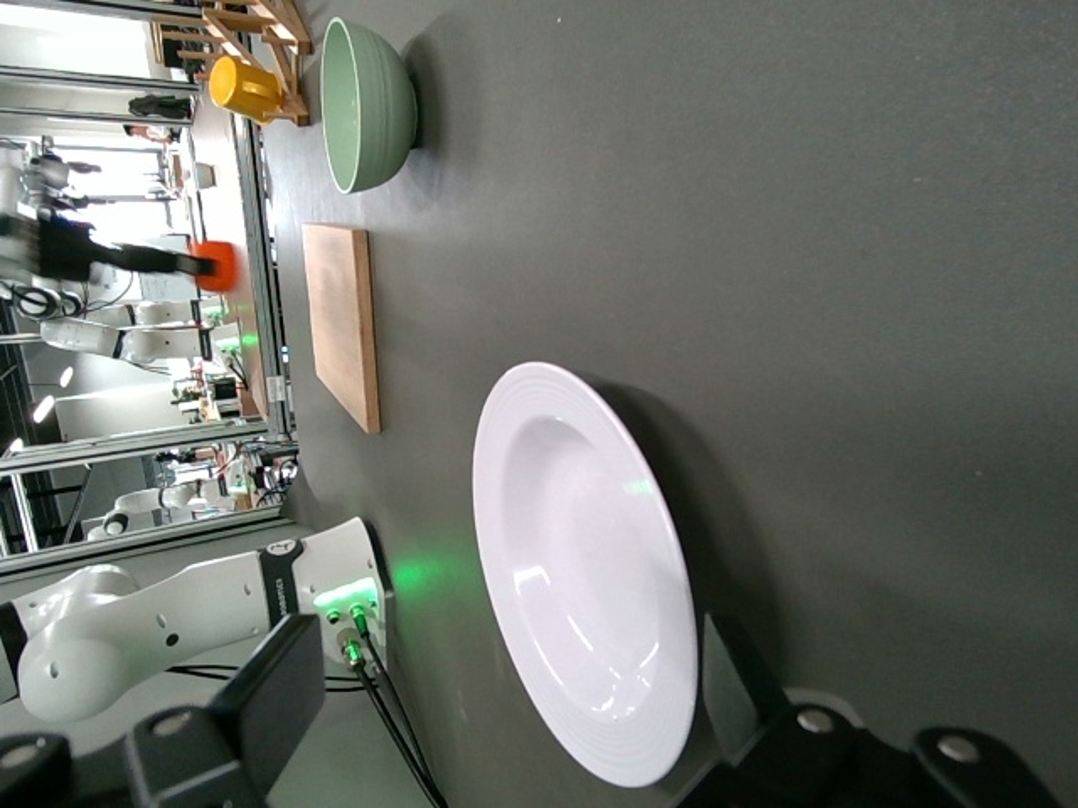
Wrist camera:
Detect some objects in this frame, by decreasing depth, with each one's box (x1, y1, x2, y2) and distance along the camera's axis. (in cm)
1. yellow mug: [209, 56, 283, 125], 86.9 cm
2. wooden cutting board: [303, 224, 381, 433], 79.7 cm
3. green bowl: [322, 17, 418, 194], 48.3 cm
4. white plate: [473, 362, 697, 786], 37.1 cm

